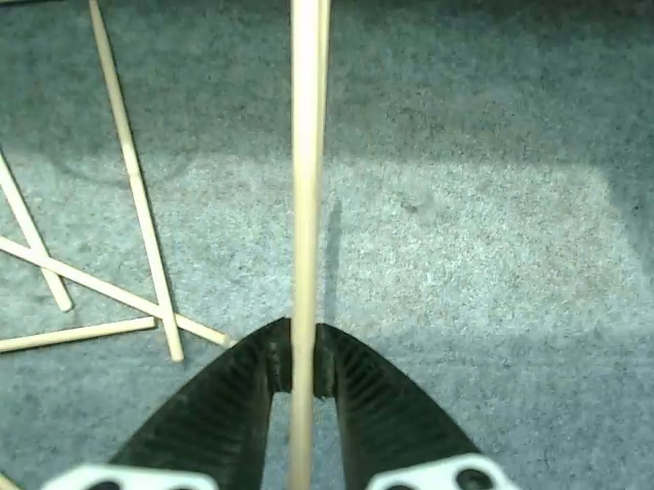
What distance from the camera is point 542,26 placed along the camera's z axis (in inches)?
10.78

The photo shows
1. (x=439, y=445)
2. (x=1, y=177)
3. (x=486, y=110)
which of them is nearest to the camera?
(x=439, y=445)

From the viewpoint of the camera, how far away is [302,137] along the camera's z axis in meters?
0.109

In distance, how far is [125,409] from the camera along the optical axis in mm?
242

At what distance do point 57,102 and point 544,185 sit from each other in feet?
0.886

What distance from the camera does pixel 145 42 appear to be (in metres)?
0.243

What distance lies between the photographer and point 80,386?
0.239 meters

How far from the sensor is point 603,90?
278mm

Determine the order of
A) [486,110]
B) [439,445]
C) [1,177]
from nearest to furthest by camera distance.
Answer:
[439,445]
[1,177]
[486,110]

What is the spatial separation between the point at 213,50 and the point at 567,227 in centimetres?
22.5

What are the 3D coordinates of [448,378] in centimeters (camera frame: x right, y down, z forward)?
(6.3, 7.6, 26.5)

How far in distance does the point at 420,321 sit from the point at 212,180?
5.49 inches

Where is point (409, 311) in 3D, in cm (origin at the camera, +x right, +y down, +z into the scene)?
(4.1, 3.7, 26.2)

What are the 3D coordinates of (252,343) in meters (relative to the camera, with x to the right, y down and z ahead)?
(-0.021, 0.025, 0.116)

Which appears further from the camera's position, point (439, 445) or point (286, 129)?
point (286, 129)

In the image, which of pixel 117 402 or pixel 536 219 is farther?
pixel 536 219

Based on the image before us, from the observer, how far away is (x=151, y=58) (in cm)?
24.3

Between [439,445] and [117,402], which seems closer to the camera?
[439,445]

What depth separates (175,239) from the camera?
0.244m

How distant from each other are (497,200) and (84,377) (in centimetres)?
24.4

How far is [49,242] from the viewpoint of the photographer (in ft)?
0.774

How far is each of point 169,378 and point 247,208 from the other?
0.099 m

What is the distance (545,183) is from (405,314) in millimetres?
114
